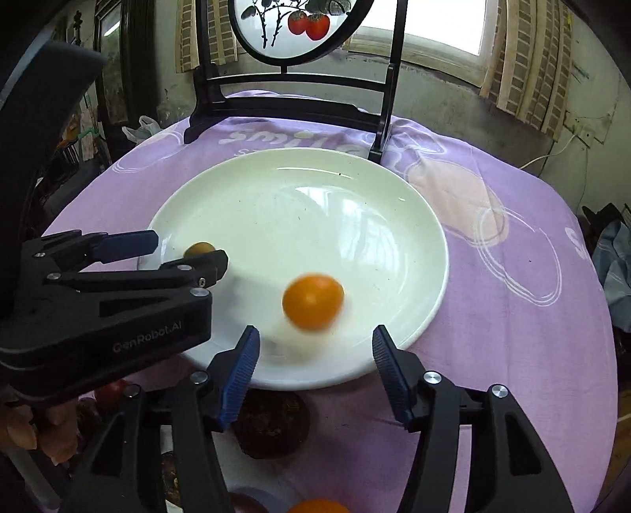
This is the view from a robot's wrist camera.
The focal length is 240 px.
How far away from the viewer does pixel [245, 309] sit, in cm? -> Estimated at 16.8 cm.
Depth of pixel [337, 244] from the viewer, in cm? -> It's about 20.9 cm away.
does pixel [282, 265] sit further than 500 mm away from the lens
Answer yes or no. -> no
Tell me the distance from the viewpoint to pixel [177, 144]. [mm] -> It's roughly 362 mm from the lens.
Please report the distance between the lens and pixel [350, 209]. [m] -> 0.235 m or so.
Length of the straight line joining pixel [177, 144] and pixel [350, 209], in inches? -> Estimated: 14.5 in.
